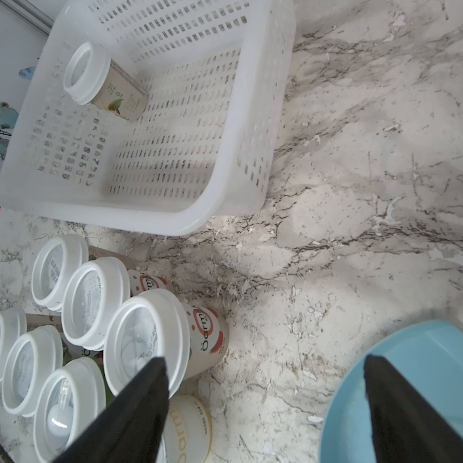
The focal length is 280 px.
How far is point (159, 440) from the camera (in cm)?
9.2
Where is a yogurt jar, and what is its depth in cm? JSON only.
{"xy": [98, 83], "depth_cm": 33.0}
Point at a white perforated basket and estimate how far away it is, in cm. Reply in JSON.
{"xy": [196, 27], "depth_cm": 33.5}
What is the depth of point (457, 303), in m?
0.17
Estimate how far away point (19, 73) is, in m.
0.66
